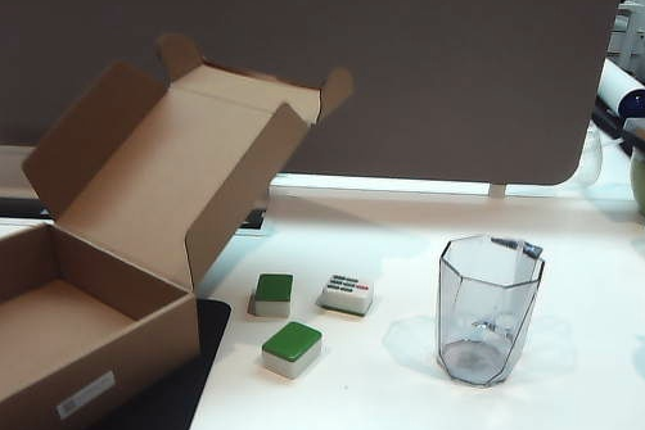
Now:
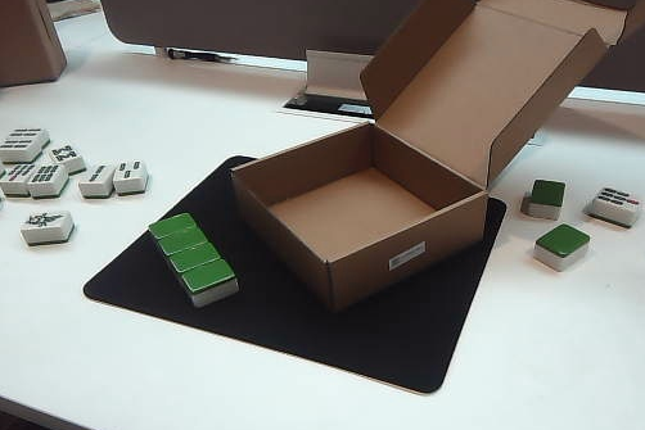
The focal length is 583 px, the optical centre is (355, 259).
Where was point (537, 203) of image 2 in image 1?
[264, 300]
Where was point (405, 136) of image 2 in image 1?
[92, 237]
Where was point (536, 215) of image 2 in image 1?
[265, 314]
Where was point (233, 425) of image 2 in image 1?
out of view
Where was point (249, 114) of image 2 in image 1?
out of view
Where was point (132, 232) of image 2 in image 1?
out of view
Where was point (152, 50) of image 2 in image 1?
out of view
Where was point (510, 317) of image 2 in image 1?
out of view
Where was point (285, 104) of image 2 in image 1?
out of view
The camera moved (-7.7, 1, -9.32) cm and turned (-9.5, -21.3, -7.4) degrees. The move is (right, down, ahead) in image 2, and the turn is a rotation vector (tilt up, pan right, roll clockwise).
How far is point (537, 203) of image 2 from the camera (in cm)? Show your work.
Match in image 1: (264, 300)
Lens distortion: small
Without the rotation = (264, 300) rotated by (9.5, 21.3, 7.4) degrees = (485, 204)
Parallax in x = 485 - 537 = -52 px
Pixels from centre = 485 - 355 = 130 px
Depth = (focal length * move right - pixels from centre * move ahead) / parallax = (583 * (-7.7) - 130 * (-9.32)) / (-52) = (-4489.1 - (-1211.6)) / (-52) = -3277.5 / (-52) = 63.0 cm
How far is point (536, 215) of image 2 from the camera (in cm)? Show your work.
Match in image 1: (265, 314)
Lens distortion: small
Without the rotation = (265, 314) rotated by (9.5, 21.3, 7.4) degrees = (484, 218)
Parallax in x = 484 - 536 = -52 px
Pixels from centre = 484 - 355 = 129 px
Depth = (focal length * move right - pixels from centre * move ahead) / parallax = (583 * (-7.7) - 129 * (-9.32)) / (-52) = (-4489.1 - (-1202.28)) / (-52) = -3286.82 / (-52) = 63.2 cm
